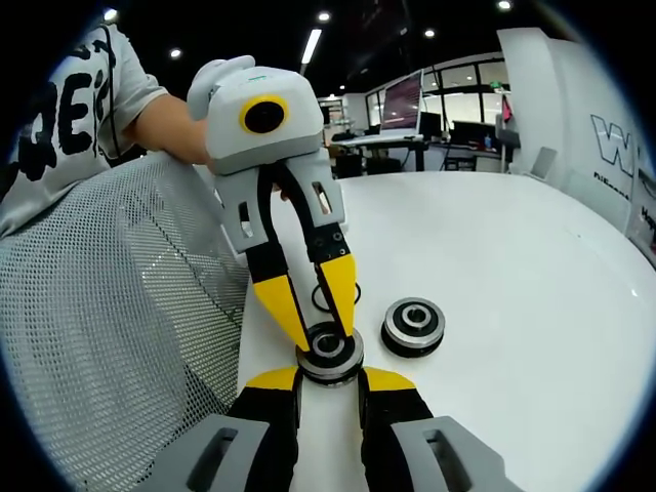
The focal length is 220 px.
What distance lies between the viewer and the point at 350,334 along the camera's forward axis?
124 mm

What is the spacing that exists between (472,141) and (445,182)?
2.27 m

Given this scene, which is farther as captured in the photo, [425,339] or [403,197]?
[403,197]

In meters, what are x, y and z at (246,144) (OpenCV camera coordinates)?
(-0.046, -0.062, 0.098)

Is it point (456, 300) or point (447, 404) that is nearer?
point (447, 404)

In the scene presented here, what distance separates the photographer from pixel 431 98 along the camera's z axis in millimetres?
2822

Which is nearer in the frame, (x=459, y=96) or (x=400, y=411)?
(x=400, y=411)

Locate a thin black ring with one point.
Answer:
(357, 299)

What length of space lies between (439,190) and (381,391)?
1.476 feet

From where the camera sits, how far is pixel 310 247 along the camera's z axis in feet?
0.43

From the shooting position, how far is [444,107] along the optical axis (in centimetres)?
263.6

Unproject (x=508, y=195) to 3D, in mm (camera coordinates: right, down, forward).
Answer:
(435, -159, 381)

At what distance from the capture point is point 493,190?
41.5 cm

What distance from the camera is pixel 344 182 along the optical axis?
516 mm

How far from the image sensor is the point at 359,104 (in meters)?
3.91

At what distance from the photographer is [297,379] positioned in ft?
0.32

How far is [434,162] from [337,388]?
201.0cm

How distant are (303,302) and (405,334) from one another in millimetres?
93
